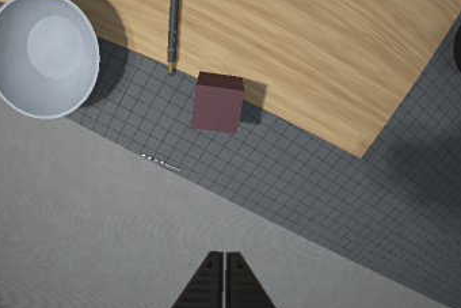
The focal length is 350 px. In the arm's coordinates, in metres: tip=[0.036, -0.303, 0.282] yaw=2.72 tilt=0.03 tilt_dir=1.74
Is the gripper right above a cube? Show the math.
Cube: pixel (217, 102)
Spot straight below the gripper: (223, 105)
Offset right in the image ~ -0.006 m
Offset up in the image ~ 0.003 m
Image right, in the arm's axes = (cos(yaw), sin(yaw)) = (cos(2.72), sin(2.72)) = (-0.912, 0.409)
Image up, in the arm's axes = (-sin(yaw), cos(yaw)) = (-0.409, -0.912)
Move = offset right * image right + offset up * image up = -0.006 * (-0.912, 0.409) + 0.003 * (-0.409, -0.912) = (0.004, -0.005) m
Goal = tip + move = (0.036, -0.303) + (0.004, -0.005) = (0.040, -0.308) m
Distance to move = sqrt(0.004**2 + (-0.005)**2) = 0.006 m
Lined up (within 0.02 m)? 0.006 < 0.02, so yes
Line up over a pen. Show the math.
Pen: pixel (174, 7)
Spot straight below the gripper: (223, 105)
Offset right in the image ~ -0.047 m
Offset up in the image ~ 0.088 m
Image right, in the arm's axes = (cos(yaw), sin(yaw)) = (cos(2.72), sin(2.72)) = (-0.912, 0.409)
Image up, in the arm's axes = (-sin(yaw), cos(yaw)) = (-0.409, -0.912)
Move = offset right * image right + offset up * image up = -0.047 * (-0.912, 0.409) + 0.088 * (-0.409, -0.912) = (0.007, -0.099) m
Goal = tip + move = (0.036, -0.303) + (0.007, -0.099) = (0.043, -0.402) m
Distance to move = sqrt(0.007**2 + (-0.099)**2) = 0.099 m
Already lined up (within 0.02 m)? 0.099 >= 0.02, so no
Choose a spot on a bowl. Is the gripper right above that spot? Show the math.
Bowl: pixel (42, 54)
Spot straight below the gripper: (223, 105)
Offset right in the image ~ -0.194 m
Offset up in the image ~ 0.050 m
Image right, in the arm's axes = (cos(yaw), sin(yaw)) = (cos(2.72), sin(2.72)) = (-0.912, 0.409)
Image up, in the arm's axes = (-sin(yaw), cos(yaw)) = (-0.409, -0.912)
Move = offset right * image right + offset up * image up = -0.194 * (-0.912, 0.409) + 0.050 * (-0.409, -0.912) = (0.156, -0.125) m
Goal = tip + move = (0.036, -0.303) + (0.156, -0.125) = (0.192, -0.428) m
Distance to move = sqrt(0.156**2 + (-0.125)**2) = 0.200 m
Lined up (within 0.02 m)? 0.200 >= 0.02, so no
